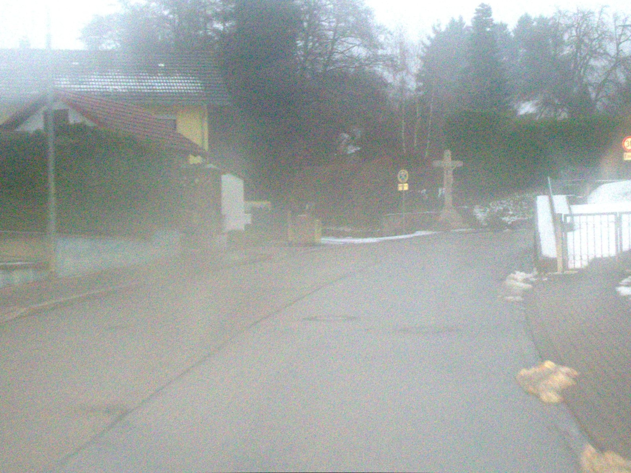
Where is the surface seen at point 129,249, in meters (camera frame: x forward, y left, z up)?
(29.62, 4.08, -0.28)

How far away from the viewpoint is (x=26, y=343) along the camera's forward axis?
48.5ft

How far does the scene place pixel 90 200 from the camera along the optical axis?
2693cm

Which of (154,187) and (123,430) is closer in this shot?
(123,430)

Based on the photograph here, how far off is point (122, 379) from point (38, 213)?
14.3 m

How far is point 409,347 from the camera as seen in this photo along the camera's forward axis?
13813 mm

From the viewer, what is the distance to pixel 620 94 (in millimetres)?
52970

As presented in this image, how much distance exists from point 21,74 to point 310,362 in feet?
174

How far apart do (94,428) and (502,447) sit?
2.80 meters

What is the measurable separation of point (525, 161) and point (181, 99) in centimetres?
1762

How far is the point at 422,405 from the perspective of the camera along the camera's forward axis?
10428mm

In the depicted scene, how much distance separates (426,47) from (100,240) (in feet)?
172

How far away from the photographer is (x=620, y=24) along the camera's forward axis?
2075 inches

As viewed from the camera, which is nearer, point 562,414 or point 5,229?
point 562,414

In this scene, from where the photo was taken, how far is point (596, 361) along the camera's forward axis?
12459 millimetres

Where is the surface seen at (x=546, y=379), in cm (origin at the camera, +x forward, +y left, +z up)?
(1142, -195, -120)

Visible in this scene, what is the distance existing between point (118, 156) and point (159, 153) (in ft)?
11.2

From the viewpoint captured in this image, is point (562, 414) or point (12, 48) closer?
point (562, 414)

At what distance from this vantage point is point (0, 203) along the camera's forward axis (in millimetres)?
25589

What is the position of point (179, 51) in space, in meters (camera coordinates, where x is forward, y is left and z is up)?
(67.27, 6.77, 9.18)

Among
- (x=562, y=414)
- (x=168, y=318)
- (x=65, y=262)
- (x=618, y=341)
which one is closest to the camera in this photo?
(x=562, y=414)

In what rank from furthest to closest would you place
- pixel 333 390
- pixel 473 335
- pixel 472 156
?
pixel 472 156
pixel 473 335
pixel 333 390

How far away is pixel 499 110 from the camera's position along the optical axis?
221 feet
